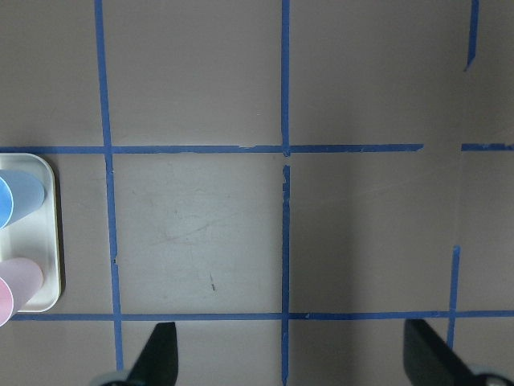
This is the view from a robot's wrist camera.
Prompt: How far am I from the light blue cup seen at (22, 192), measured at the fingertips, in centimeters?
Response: about 41.6 cm

